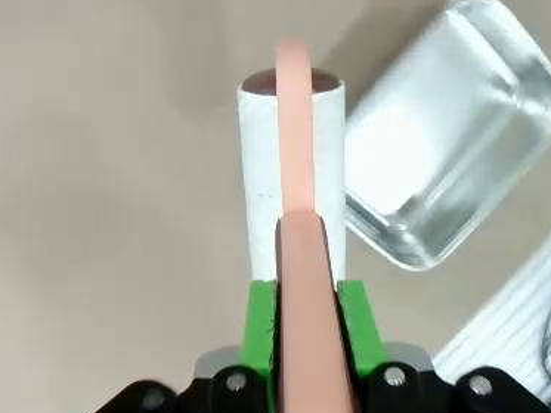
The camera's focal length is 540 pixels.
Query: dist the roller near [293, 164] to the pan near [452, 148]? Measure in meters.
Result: I get 0.277 m.
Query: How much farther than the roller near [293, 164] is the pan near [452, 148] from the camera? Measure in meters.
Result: About 0.238 m further away.
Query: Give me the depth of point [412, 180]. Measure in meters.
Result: Looks like 0.422 m.
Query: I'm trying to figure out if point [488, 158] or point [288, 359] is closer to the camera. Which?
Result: Point [288, 359] is nearer the lens.
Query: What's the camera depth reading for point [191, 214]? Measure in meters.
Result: It's 0.412 m away.
